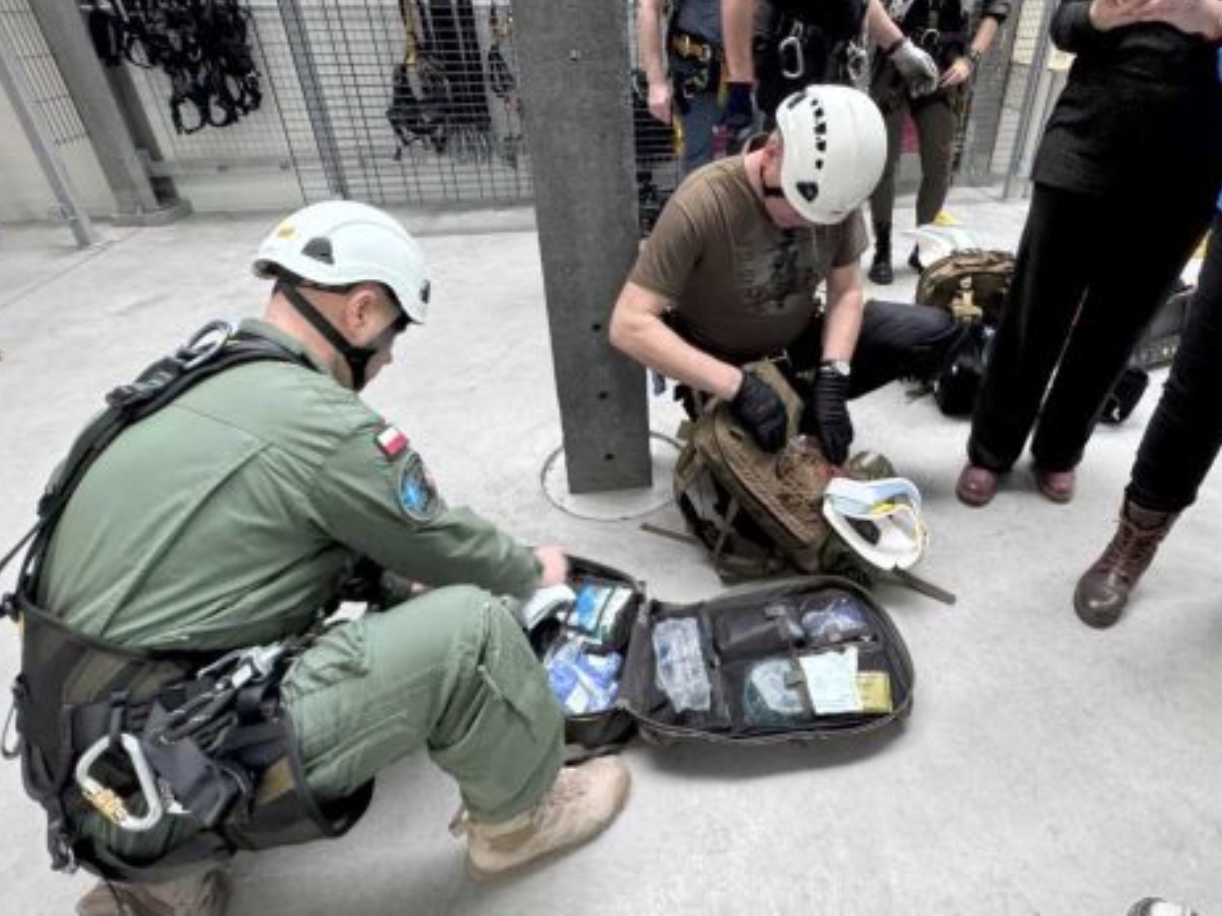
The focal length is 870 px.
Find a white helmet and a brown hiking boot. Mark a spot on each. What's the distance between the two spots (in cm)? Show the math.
White helmet: pixel (347, 252), depth ~ 117.5 cm
Brown hiking boot: pixel (547, 819), depth ~ 126.6 cm
Gap in the image plane ~ 84.6 cm
Depth gap = 126.6 - 117.5 = 9.1 cm
Distance = sqrt(gap in the image plane**2 + depth gap**2) = sqrt(84.6**2 + 9.1**2) = 85.1 cm
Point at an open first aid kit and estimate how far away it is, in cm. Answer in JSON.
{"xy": [719, 661], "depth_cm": 148.1}
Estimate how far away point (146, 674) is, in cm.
99.7
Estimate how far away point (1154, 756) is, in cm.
141.5
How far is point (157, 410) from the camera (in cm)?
104.2
